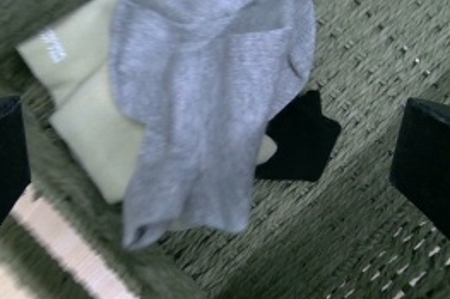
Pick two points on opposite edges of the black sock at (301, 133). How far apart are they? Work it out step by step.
Physical span ≈ 4.9 cm
Edges: (290, 179), (313, 92)
Apparent span = √((313 - 290)² + (179 - 92)²) = 90 px
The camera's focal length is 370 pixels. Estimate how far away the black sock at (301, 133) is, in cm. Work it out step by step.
Depth = focal length × physical span / apparent span = 370 × 4.9 / 90 = 20.1 cm
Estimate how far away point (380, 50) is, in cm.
21.7
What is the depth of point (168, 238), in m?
0.222
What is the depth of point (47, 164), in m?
0.170
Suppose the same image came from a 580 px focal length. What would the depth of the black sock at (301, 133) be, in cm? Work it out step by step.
Depth = focal length × physical span / apparent span = 580 × 4.9 / 90 = 31.6 cm
